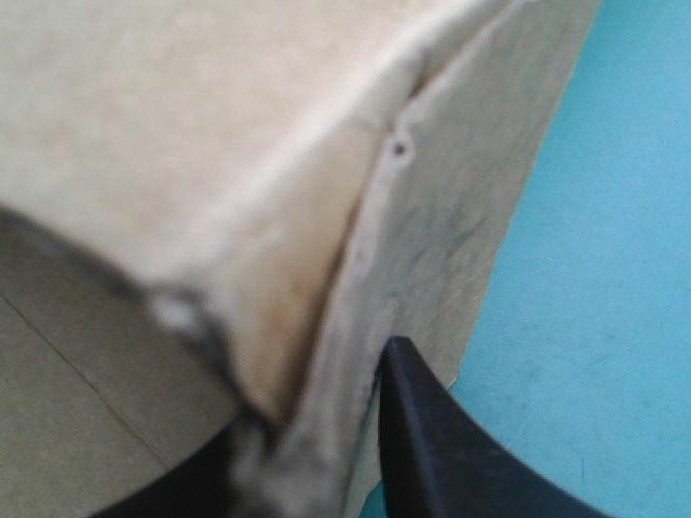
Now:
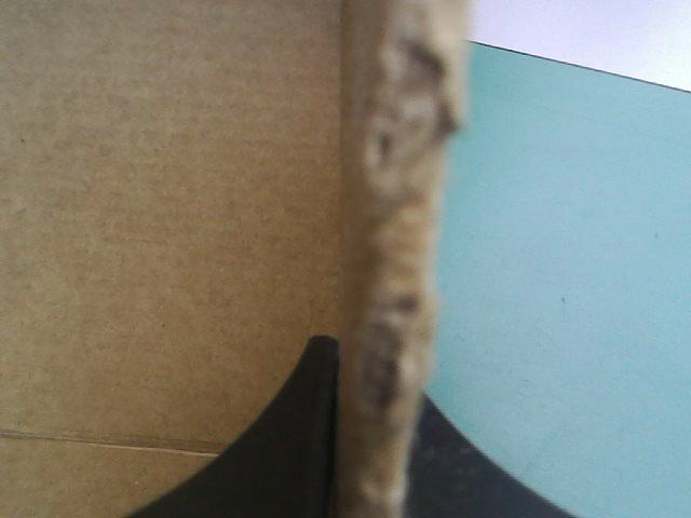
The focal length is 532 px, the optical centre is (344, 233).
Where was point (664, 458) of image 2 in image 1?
out of view
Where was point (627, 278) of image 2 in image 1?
out of view
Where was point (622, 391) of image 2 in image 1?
out of view
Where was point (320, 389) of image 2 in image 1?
on the gripper
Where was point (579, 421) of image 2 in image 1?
out of view
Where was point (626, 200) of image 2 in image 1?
out of view
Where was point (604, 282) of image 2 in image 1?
out of view
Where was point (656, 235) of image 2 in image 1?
out of view
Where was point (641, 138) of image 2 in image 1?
out of view
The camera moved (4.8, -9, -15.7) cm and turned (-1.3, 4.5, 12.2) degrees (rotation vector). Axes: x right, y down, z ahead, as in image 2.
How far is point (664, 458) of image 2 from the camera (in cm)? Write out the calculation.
Same point in image 1: out of view, so can't triangulate
Depth by eye ~ 34.6 cm
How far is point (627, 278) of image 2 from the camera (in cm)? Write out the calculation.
Same point in image 1: out of view, so can't triangulate
Depth by eye ~ 39.6 cm
